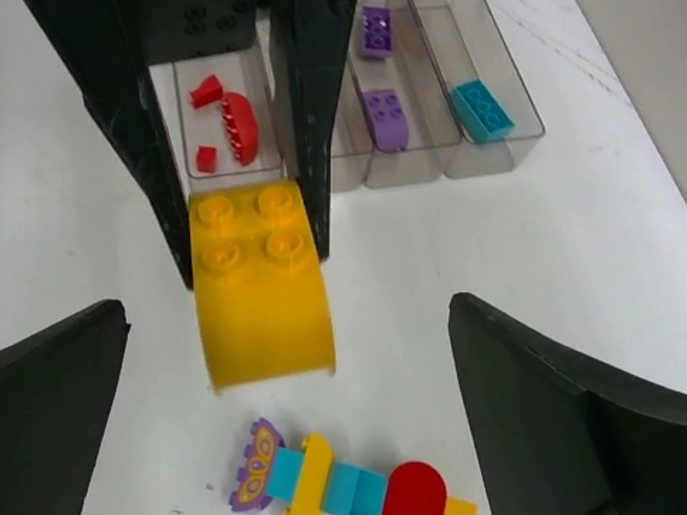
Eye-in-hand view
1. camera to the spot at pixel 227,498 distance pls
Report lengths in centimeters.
The camera is 40.0 cm from the spot at pixel 227,498.
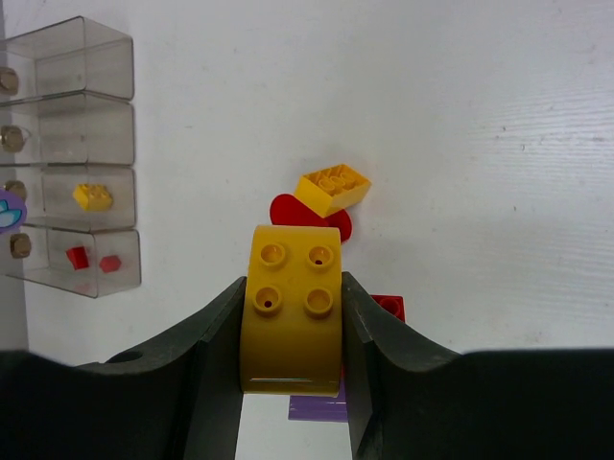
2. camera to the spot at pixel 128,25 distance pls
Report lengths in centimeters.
The camera is 45.2 cm from the spot at pixel 128,25.
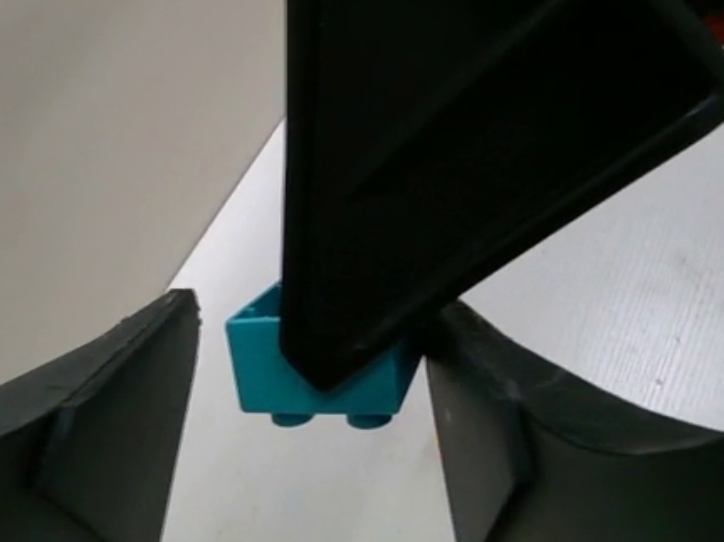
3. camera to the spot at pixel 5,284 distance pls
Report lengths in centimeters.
The camera is 54.3 cm from the spot at pixel 5,284.
